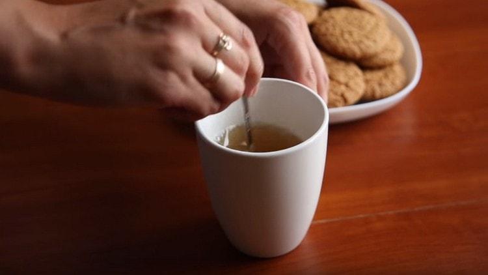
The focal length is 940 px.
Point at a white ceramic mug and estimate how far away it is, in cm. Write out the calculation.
Position in the image: (269, 177)
Edges: (252, 255), (284, 79)
Size in the image = sqrt((284 - 252)^2 + (255 - 79)^2) = 179 px
Real size: about 11.3 cm
Distance from the camera = focal length * real size / size in the image = 940 * 11.3 / 179 = 59.3 cm
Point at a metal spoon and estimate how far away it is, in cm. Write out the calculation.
Position in the image: (247, 122)
Edges: (244, 96), (250, 150)
Size in the image = sqrt((250 - 244)^2 + (150 - 96)^2) = 54 px
Real size: about 3.6 cm
Distance from the camera = focal length * real size / size in the image = 940 * 3.6 / 54 = 62.7 cm
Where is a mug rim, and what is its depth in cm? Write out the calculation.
Position in the image: (276, 152)
Edges: (210, 145), (327, 110)
Size in the image = sqrt((327 - 210)^2 + (145 - 110)^2) = 122 px
Real size: about 7.4 cm
Distance from the camera = focal length * real size / size in the image = 940 * 7.4 / 122 = 57.0 cm
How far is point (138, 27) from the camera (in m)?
0.537
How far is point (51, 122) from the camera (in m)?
0.742
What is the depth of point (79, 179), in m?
0.688
